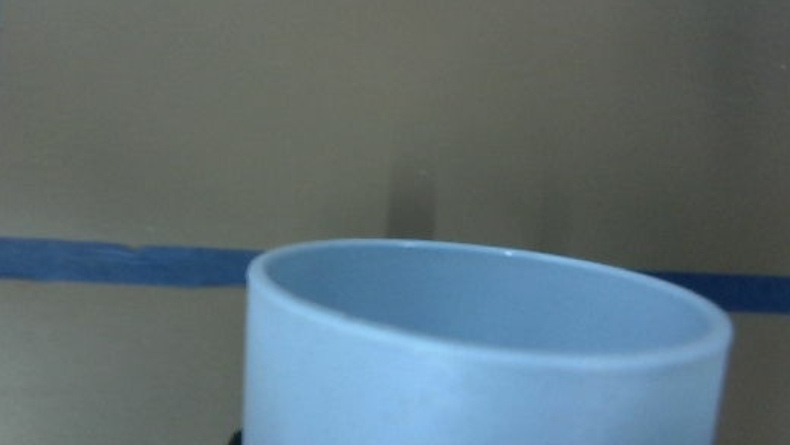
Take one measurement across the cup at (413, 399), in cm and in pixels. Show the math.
Physical size ≈ 8.3 cm
Endpoints: (245, 399), (718, 399)
Apparent size = 718 - 245 = 473 px
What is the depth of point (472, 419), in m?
0.094
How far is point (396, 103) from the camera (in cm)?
18.0
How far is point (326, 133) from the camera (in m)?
0.178
